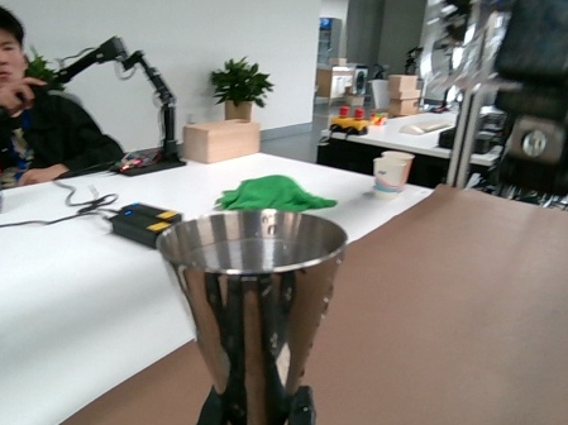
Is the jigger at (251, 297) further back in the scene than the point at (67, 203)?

No

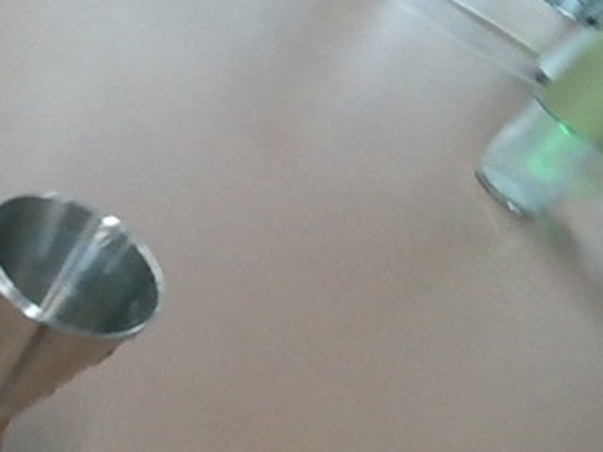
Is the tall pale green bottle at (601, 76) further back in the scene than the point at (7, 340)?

Yes

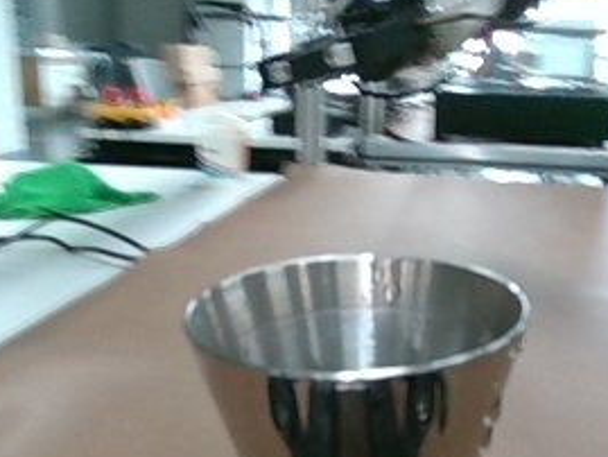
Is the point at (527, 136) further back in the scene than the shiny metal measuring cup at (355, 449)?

Yes

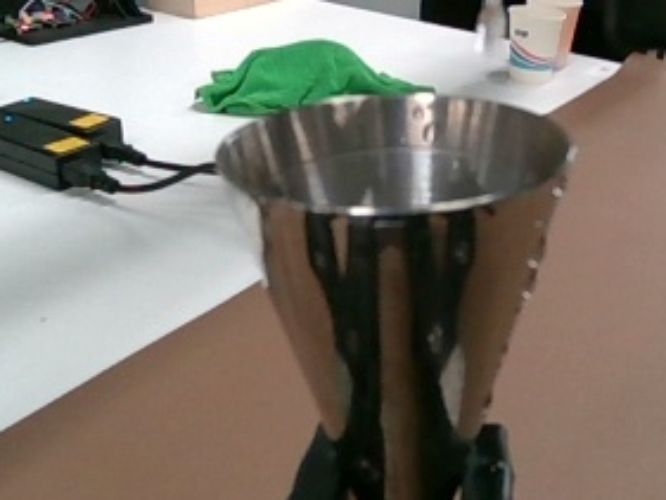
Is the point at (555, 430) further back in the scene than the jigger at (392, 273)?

Yes

